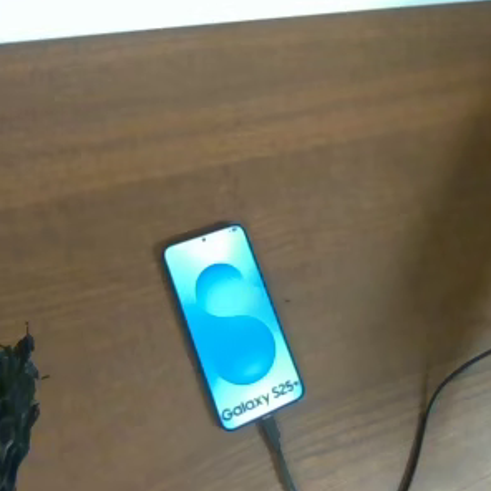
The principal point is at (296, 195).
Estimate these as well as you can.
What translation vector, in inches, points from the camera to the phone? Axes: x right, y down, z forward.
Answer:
(-1.7, 5.2, 17.6)
